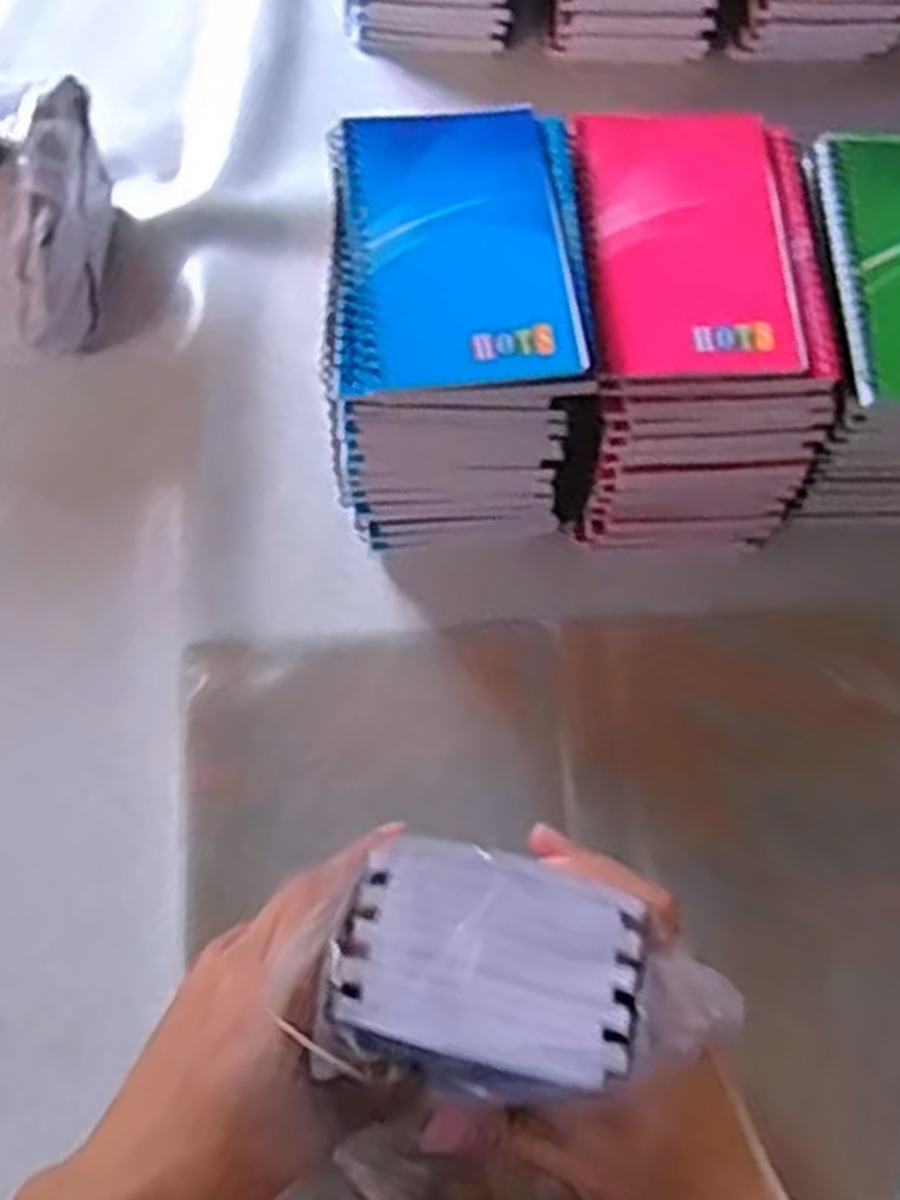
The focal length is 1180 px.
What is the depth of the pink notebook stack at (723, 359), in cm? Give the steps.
Edges: (706, 114), (709, 546)
True size ≈ 19.5 cm
Size in pixels = √((709 - 706)² + (546 - 114)²) = 432 px
Distance from the camera = focal length × true size / size in pixels = 1180 × 19.5 / 432 = 53.3 cm
